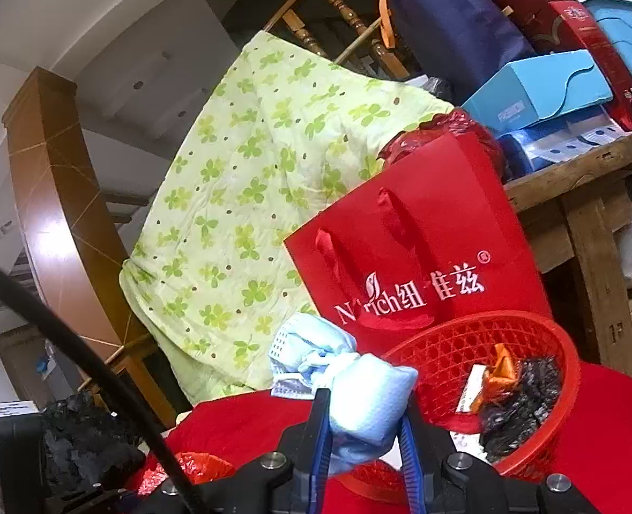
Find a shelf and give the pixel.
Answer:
[624, 147]

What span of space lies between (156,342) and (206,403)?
55.6 cm

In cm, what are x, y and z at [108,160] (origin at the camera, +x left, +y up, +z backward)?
(203.6, 101.5, -265.9)

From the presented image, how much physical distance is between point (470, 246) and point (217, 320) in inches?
42.40

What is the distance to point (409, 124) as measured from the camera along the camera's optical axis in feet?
2.03

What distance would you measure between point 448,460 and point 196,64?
335.0cm

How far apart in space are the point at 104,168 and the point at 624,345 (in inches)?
146.84

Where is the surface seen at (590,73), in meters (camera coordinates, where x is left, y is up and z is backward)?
(-0.452, 0.358, -0.359)

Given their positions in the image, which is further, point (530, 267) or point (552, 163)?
point (552, 163)

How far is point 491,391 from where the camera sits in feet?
0.72

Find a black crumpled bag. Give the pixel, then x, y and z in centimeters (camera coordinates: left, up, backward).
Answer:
[522,403], at (-16.2, -11.2, -20.3)

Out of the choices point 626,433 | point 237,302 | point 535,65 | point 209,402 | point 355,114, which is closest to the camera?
point 626,433

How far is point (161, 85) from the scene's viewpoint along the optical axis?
8.255 ft

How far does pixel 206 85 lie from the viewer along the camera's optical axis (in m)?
2.94

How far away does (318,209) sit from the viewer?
96.1 centimetres

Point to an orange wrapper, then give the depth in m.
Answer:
(502, 360), 0.227 m

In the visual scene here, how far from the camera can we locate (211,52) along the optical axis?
2.53 meters

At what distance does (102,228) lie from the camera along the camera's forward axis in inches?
54.27

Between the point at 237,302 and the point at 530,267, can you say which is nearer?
the point at 530,267

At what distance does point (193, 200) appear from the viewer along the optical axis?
1.29 metres
